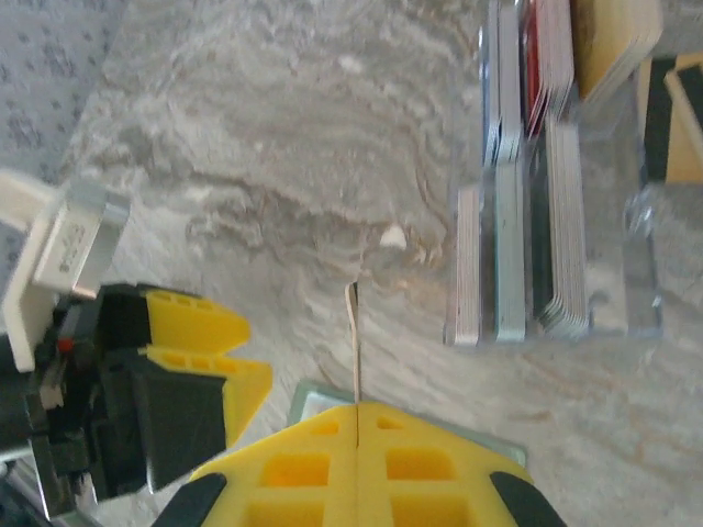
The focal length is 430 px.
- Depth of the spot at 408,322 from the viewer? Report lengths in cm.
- 29.5 cm.
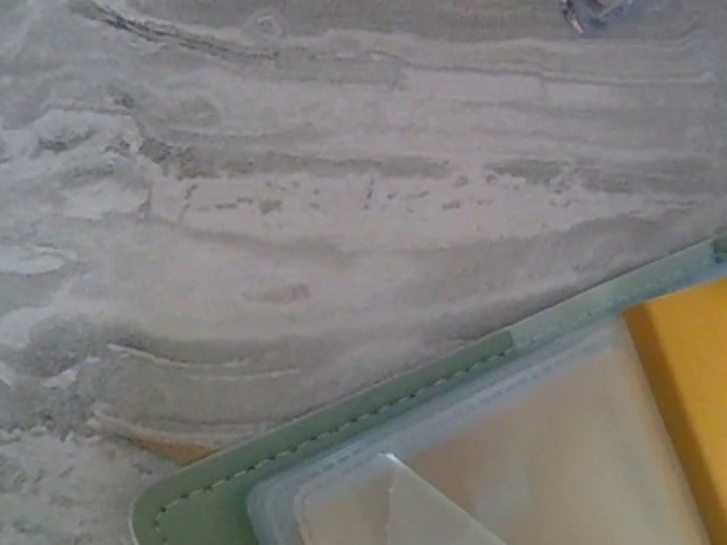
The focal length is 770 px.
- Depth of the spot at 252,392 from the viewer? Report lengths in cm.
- 10.1 cm.
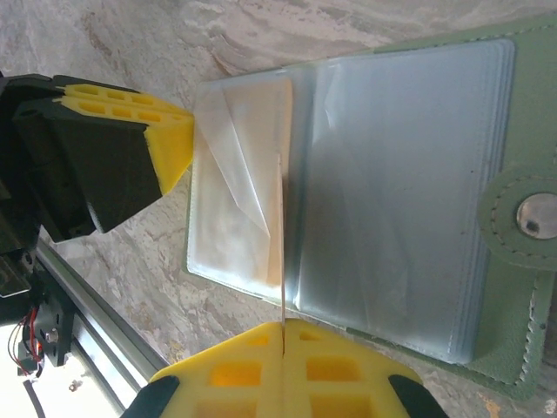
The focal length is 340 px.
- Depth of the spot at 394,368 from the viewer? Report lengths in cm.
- 6.5 cm.
